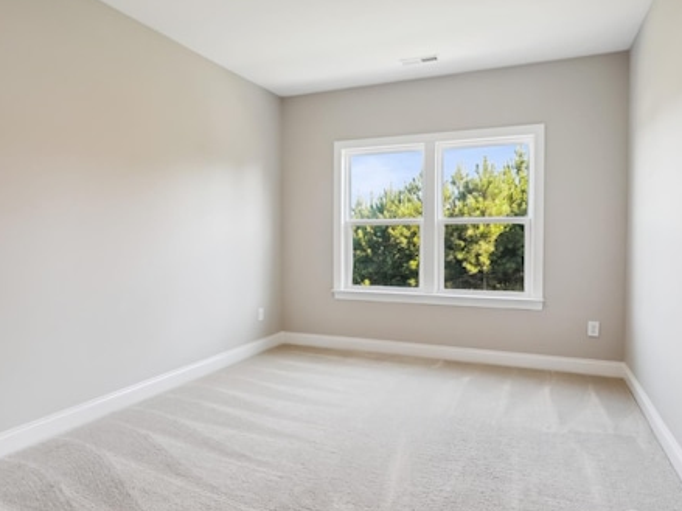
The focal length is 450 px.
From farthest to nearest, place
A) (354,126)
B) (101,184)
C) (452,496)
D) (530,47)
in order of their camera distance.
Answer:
(354,126) > (530,47) > (101,184) > (452,496)

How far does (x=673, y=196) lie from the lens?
222 centimetres

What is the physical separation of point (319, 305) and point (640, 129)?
10.3 ft

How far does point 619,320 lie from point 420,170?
211 cm

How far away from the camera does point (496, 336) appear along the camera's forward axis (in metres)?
3.92

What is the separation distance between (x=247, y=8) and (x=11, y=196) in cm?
177

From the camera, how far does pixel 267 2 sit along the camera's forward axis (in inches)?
108

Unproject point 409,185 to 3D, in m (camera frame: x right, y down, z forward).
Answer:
(0.67, -0.68, 4.28)

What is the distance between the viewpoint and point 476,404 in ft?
9.88

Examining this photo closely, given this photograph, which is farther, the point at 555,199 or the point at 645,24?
the point at 555,199

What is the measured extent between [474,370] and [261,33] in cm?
313

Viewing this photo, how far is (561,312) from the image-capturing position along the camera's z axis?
146 inches

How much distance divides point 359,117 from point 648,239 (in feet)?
8.81

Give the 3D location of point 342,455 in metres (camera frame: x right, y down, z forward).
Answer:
(0.01, 1.04, 2.35)

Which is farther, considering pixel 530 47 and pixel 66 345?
pixel 530 47

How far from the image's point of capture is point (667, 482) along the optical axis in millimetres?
2026

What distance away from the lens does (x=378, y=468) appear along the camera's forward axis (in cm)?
222

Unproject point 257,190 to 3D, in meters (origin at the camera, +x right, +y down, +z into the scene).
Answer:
(-0.81, -0.64, 4.34)

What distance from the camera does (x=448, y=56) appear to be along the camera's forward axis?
3.54 meters

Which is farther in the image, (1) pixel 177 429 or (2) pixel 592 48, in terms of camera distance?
(2) pixel 592 48

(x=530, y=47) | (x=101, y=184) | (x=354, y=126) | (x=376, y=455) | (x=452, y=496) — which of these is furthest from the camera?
(x=354, y=126)

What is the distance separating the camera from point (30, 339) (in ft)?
8.16

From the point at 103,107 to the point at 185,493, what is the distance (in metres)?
2.29
